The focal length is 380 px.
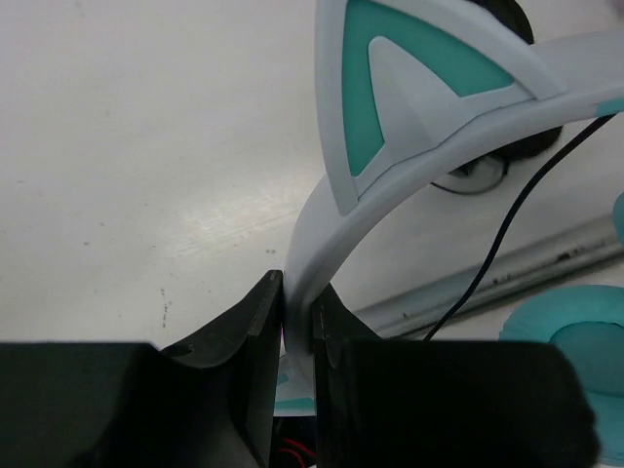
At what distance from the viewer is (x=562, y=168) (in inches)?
13.55

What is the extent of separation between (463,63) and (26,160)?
44.3 cm

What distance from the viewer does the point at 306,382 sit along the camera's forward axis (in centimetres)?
14.8

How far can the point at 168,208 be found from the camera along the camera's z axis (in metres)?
0.38

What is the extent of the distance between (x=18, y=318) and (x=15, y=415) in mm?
464

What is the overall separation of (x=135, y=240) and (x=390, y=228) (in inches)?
9.87

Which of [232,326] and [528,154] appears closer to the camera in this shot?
[232,326]

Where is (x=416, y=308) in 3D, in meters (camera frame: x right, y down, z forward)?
(0.100, 0.068, 0.365)

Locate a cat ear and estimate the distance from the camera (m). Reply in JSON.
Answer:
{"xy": [409, 89], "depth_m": 0.078}

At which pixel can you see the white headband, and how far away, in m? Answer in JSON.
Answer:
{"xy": [336, 210], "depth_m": 0.100}

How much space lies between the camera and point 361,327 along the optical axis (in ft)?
0.30

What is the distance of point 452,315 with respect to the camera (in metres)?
0.36

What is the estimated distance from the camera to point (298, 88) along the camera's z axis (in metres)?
0.36

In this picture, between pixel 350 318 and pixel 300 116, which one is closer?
pixel 350 318

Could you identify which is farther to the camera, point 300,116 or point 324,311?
point 300,116

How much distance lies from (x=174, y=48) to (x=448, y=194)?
29.4cm

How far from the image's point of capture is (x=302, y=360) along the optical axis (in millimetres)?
136

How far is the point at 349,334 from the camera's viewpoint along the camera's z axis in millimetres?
85

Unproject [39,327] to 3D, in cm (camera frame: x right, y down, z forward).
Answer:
(-28.3, 9.3, 39.3)
